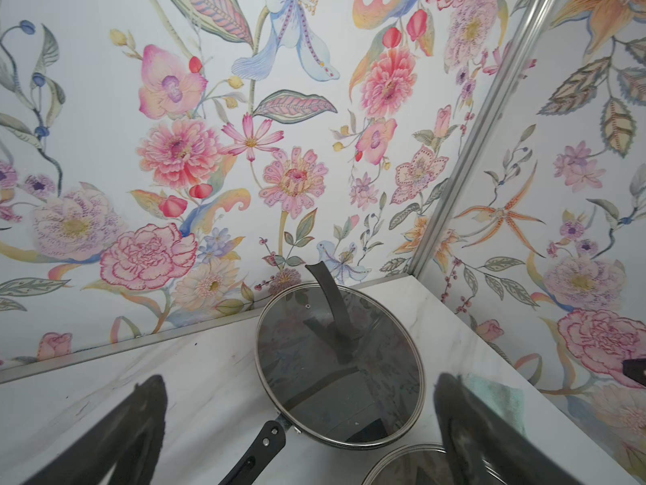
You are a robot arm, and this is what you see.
**Question:** Say the depth of point <315, 382>.
A. 8.3in
B. 17.6in
C. 37.5in
D. 79.9in
**Answer:** B

**Question:** Say the depth of point <336, 30>.
A. 30.3in
B. 5.4in
C. 17.1in
D. 9.6in
**Answer:** C

**Question:** Say the depth of point <528, 237>.
A. 26.7in
B. 43.5in
**Answer:** A

**Question:** Say the depth of point <521, 34>.
A. 5.2in
B. 11.3in
C. 24.5in
**Answer:** C

**Question:** Say the depth of point <302, 34>.
A. 16.2in
B. 24.8in
**Answer:** A

**Question:** Say the depth of point <415, 227>.
A. 21.3in
B. 33.2in
**Answer:** B

**Question:** What's the z-distance of point <19, 45> from the camera?
A. 18.2in
B. 10.4in
**Answer:** B

